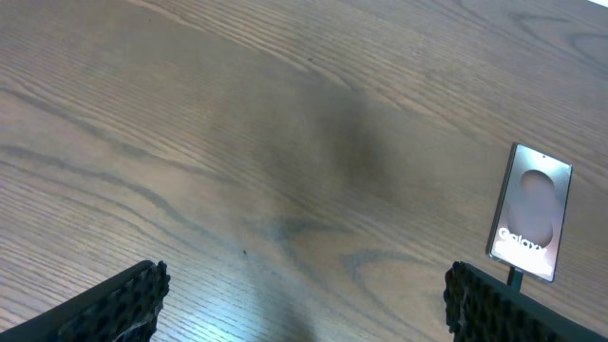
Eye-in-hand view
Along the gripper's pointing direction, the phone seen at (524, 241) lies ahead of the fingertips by 227mm.
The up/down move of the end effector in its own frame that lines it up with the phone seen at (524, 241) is 169mm down.
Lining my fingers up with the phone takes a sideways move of 266mm right.
